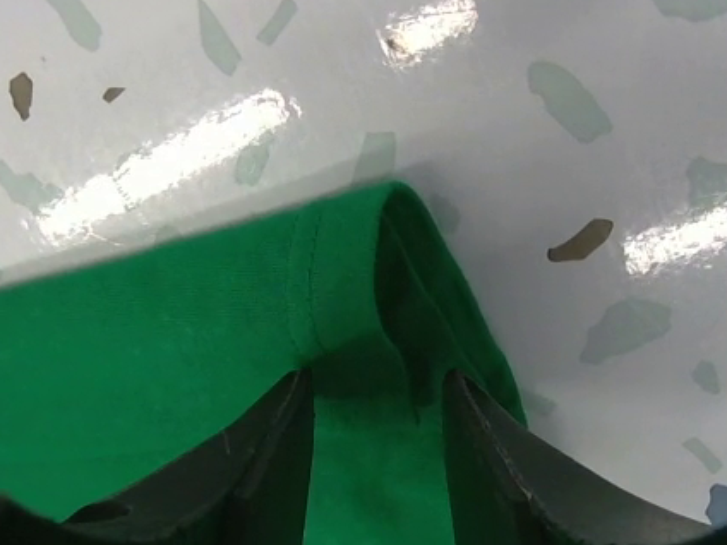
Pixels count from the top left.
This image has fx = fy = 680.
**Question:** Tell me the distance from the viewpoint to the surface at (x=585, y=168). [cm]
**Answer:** 13.3 centimeters

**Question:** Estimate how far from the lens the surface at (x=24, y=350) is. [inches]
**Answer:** 6.9 inches

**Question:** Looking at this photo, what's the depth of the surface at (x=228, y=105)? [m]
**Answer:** 0.146 meters

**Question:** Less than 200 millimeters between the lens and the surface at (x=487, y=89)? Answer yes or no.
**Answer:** yes

